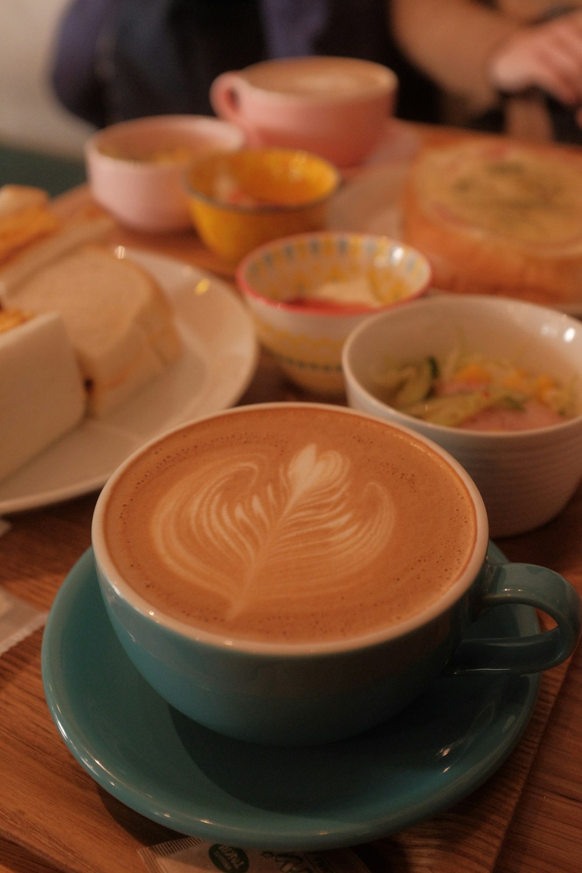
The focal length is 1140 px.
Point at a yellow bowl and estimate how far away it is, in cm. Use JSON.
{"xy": [258, 197], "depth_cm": 70.1}
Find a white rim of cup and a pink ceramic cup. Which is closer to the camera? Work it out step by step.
White rim of cup: at (291, 646), depth ≈ 34.4 cm
Pink ceramic cup: at (310, 104), depth ≈ 72.1 cm
Compare the depths: 34.4 < 72.1
Closer: white rim of cup
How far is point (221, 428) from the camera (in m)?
0.42
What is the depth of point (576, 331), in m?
0.50
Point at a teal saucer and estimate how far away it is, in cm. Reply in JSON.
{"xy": [272, 776], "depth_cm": 36.9}
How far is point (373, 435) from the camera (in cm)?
41.6
